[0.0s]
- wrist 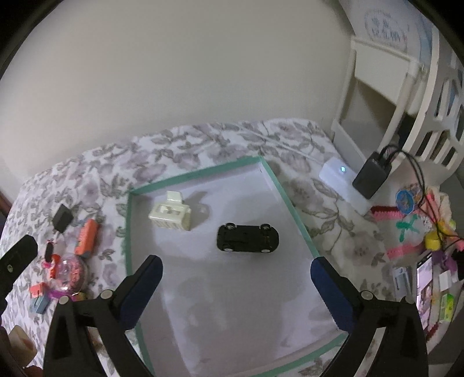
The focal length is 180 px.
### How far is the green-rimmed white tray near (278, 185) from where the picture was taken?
It's roughly 26.4 centimeters from the lens.

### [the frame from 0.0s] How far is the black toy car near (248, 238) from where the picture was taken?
About 21.5 centimeters from the camera.

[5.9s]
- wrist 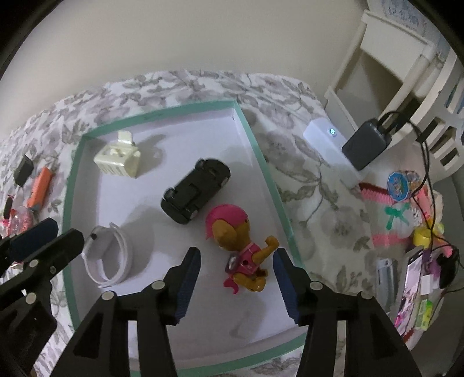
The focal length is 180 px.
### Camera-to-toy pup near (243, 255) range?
It's about 14.5 centimeters away.

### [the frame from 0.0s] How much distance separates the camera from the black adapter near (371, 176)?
About 21.4 centimeters from the camera.

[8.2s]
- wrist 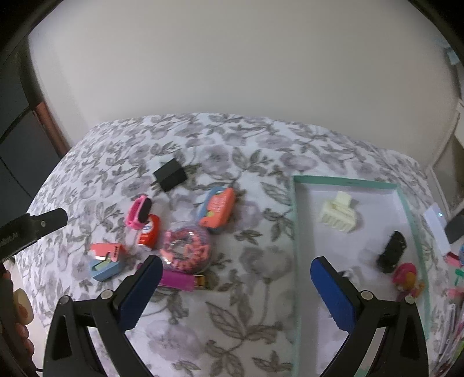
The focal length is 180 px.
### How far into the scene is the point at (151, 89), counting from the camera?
45.6 centimeters from the camera.

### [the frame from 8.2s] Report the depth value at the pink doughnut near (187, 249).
It's about 21.6 centimeters away.

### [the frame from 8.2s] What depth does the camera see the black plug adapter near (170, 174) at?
Around 29.4 centimeters.

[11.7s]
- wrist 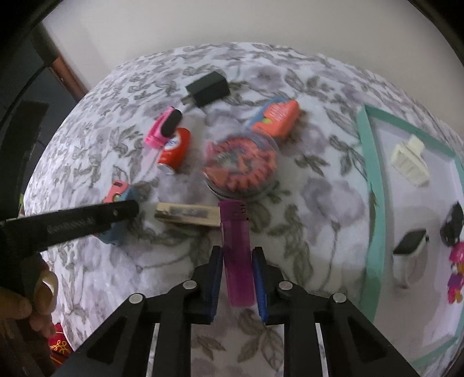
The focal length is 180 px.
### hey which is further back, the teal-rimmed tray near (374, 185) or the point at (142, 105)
The point at (142, 105) is deeper.

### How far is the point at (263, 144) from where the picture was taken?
It's about 15.7 centimeters away.

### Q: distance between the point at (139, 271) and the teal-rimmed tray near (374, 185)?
Around 24.5 centimeters, point to point.

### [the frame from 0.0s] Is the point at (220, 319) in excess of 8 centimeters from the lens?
Yes.

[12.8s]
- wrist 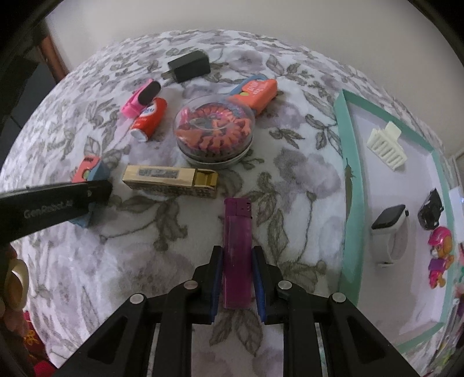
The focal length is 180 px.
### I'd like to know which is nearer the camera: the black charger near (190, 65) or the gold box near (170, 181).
The gold box is in front.

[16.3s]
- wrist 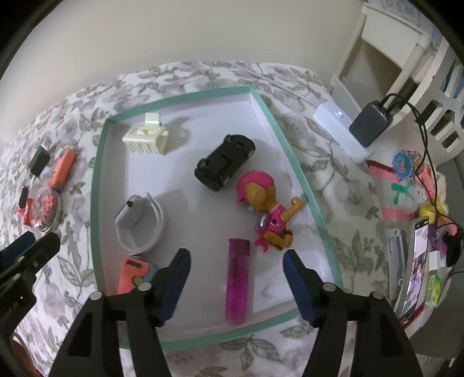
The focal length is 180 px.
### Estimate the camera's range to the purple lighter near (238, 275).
Somewhere near 16.0 centimeters.

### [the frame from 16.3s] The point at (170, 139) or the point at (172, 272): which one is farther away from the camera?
The point at (170, 139), it's more distant.

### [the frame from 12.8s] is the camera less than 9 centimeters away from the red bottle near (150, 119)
No.

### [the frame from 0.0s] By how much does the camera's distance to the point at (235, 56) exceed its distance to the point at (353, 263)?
9.0 centimeters behind.

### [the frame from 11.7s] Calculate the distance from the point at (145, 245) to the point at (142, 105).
~25.8 centimeters

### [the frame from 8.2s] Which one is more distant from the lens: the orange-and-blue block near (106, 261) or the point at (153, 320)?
The orange-and-blue block near (106, 261).

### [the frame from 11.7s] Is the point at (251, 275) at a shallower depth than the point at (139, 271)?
Yes.

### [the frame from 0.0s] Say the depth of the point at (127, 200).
25.0 centimeters, roughly.

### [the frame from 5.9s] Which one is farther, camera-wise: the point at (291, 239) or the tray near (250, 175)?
The farther one is the tray near (250, 175).

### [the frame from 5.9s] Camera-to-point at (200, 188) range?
16.5 centimeters.

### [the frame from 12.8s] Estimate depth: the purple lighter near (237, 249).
About 12.3 centimeters.

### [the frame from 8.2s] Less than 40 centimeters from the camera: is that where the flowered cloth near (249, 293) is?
Yes.

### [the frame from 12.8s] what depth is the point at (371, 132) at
Roughly 15.8 centimeters from the viewpoint.

